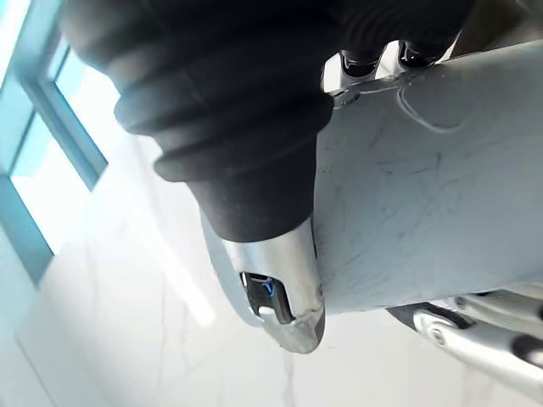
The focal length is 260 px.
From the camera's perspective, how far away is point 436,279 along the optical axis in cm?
9.4

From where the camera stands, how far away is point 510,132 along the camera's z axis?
3.16 inches

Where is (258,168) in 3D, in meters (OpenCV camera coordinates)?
(-0.002, -0.011, 0.061)

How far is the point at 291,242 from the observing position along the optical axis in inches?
2.95

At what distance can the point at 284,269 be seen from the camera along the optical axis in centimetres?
7.7

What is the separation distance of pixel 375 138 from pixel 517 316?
0.12m

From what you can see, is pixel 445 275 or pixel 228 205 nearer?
pixel 228 205

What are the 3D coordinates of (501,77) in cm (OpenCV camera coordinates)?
(7.9, -4.5, 8.4)

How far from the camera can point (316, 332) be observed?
0.09 meters

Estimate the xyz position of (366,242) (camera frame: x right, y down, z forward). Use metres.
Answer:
(0.036, 0.010, 0.091)

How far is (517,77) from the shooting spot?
0.08 meters

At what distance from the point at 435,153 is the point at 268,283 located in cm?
7.2

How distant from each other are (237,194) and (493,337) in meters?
0.14

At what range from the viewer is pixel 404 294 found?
0.322 ft

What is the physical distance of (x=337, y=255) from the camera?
0.300 feet

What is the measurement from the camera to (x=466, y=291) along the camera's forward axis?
0.09 metres

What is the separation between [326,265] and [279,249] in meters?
0.03

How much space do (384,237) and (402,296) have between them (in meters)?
0.03

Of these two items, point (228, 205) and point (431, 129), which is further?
point (431, 129)
